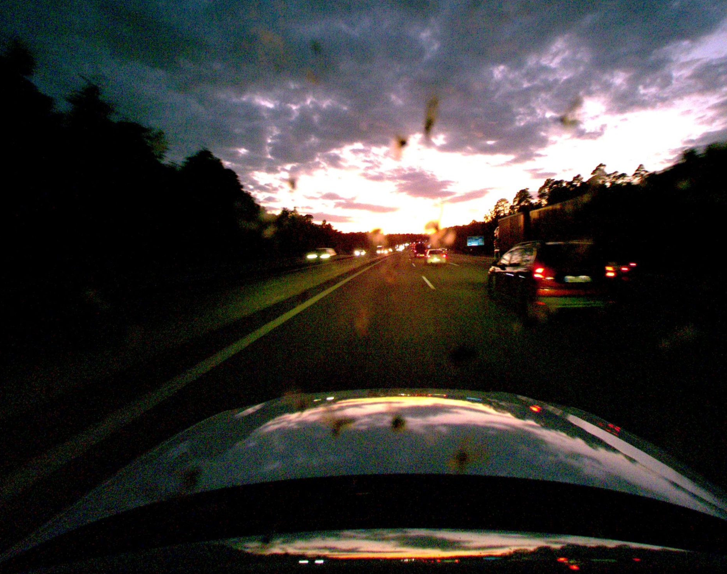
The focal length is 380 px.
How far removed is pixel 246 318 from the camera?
29.3 ft

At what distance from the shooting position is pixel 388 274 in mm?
22894

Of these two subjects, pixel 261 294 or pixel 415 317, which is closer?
pixel 415 317

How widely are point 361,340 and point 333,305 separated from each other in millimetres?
4167

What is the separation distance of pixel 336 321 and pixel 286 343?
199cm

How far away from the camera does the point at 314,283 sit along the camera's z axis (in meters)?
15.9

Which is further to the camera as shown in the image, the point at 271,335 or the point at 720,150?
the point at 720,150

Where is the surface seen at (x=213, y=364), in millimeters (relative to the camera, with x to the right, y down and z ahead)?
(-2025, 1022, 5431)

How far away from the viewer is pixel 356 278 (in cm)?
2074

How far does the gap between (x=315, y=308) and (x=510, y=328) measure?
511cm

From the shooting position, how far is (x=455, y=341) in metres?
6.28

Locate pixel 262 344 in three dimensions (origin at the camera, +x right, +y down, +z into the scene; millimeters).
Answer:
(-1643, 918, 6435)

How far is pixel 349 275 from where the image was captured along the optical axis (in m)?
22.8

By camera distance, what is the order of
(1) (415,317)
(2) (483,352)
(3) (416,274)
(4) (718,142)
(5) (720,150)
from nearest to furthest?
1. (2) (483,352)
2. (1) (415,317)
3. (3) (416,274)
4. (5) (720,150)
5. (4) (718,142)

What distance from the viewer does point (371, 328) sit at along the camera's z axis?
7.40 m

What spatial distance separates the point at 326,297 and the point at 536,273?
706cm

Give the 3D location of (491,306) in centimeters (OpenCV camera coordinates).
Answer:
(336, 52, 973)

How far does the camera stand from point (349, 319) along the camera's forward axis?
331 inches

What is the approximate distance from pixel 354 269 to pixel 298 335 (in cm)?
2145

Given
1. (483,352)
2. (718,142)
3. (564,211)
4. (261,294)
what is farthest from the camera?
(718,142)

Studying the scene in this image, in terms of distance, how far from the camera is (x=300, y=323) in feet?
26.8

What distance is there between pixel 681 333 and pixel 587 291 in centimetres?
189
